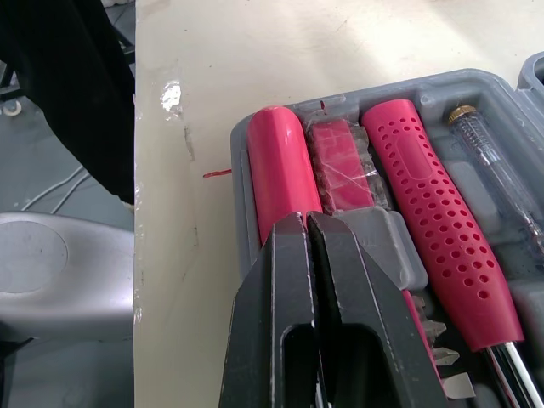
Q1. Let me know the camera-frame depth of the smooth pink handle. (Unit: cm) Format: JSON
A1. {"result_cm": 11.4}

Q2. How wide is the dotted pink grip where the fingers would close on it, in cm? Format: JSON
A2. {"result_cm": 2.0}

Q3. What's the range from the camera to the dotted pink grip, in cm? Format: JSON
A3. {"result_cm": 11.0}

